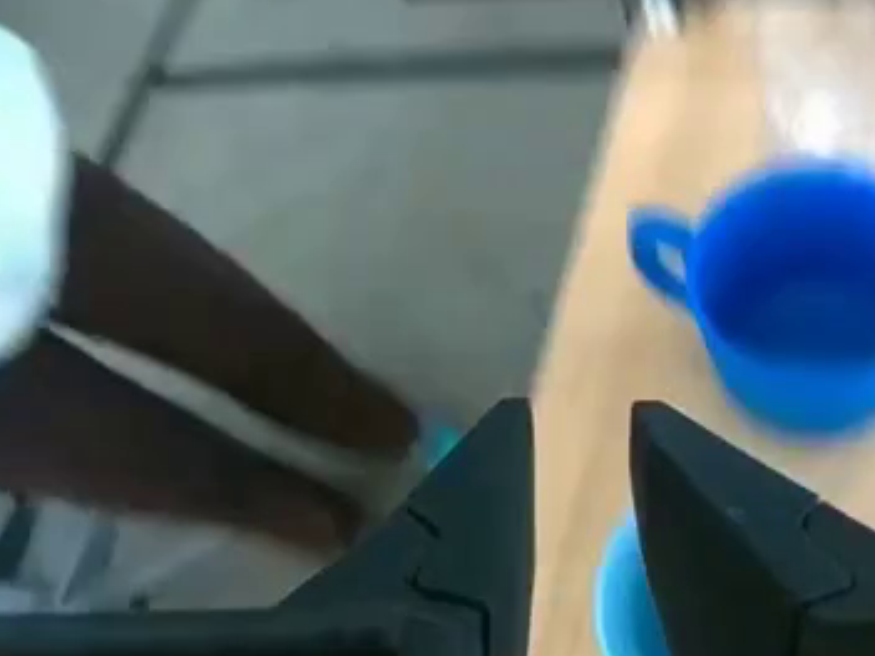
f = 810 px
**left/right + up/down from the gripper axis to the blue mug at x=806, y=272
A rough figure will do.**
Shift 11cm to the right and 6cm down.

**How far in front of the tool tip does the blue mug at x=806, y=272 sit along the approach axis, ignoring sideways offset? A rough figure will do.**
That'd be 23cm.

